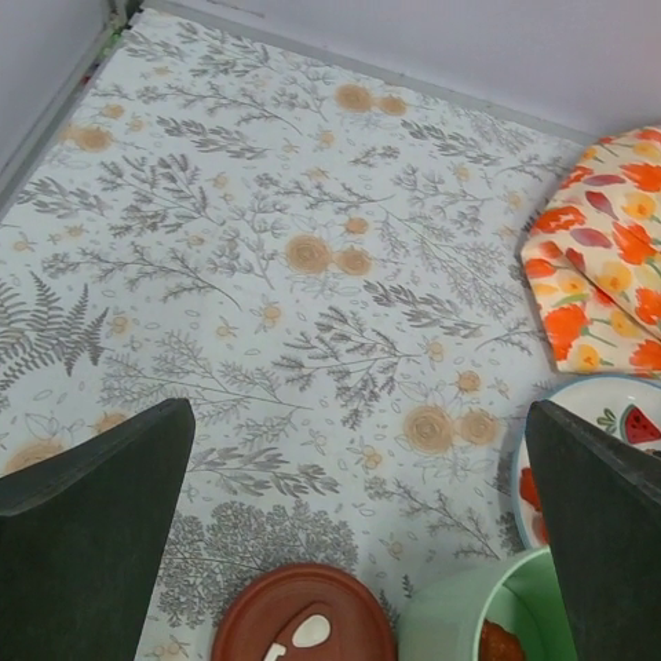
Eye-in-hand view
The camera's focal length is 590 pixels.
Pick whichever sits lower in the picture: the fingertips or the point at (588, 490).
In the picture, the point at (588, 490) appears lower than the fingertips.
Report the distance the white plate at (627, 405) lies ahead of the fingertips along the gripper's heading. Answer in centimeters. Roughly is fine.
19 cm in the pointing direction.
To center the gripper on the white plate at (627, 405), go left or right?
right
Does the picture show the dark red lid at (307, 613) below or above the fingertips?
The dark red lid at (307, 613) appears below the fingertips in the picture.
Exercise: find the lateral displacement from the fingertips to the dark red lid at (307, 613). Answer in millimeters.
Maybe 37 mm left.
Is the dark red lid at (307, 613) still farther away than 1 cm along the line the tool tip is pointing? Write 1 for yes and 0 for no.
1
